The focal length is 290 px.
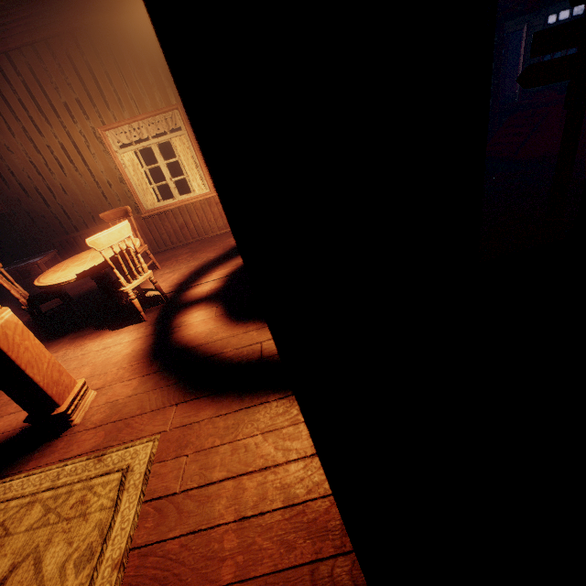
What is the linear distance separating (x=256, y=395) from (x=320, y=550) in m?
1.10

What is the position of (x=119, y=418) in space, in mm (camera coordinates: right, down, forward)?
(-1484, 1077, 2506)

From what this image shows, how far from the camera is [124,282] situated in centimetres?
365

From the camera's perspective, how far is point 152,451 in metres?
2.12

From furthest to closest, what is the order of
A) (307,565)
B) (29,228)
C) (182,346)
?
(29,228)
(182,346)
(307,565)

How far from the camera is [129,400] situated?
267 centimetres

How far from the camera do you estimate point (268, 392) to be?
91.7 inches

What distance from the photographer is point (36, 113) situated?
511cm

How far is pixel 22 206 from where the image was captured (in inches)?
228

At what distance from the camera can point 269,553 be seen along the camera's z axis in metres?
1.46

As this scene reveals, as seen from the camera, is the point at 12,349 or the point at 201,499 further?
the point at 12,349

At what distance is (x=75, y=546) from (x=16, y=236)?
675 centimetres

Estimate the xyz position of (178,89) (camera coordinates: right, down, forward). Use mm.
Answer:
(-114, -201, 290)

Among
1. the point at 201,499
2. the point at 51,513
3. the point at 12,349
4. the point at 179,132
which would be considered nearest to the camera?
the point at 201,499

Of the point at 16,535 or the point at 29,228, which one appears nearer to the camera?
the point at 16,535

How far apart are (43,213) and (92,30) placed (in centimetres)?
339

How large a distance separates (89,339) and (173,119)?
408 centimetres

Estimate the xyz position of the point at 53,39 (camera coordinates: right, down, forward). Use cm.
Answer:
(-383, -405, 468)

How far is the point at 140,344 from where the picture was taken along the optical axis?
11.2 feet

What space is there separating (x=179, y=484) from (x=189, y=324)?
193 cm

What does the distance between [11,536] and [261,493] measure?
164 centimetres

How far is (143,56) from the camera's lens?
16.1 ft

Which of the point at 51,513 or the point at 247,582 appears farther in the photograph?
the point at 51,513
